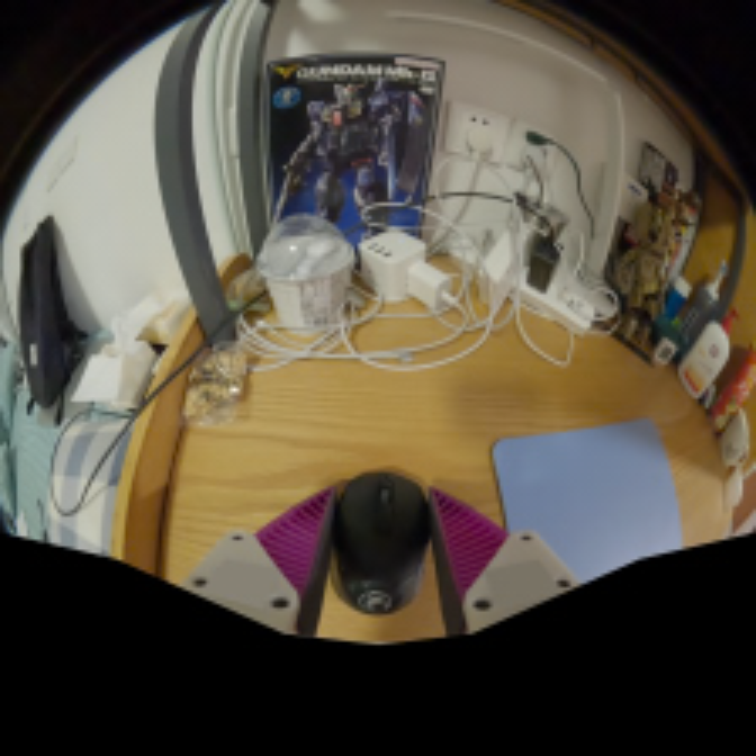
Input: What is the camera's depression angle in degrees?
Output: 52°
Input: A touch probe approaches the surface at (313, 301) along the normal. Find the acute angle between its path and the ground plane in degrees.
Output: 3°
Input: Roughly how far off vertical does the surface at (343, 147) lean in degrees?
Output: 0°
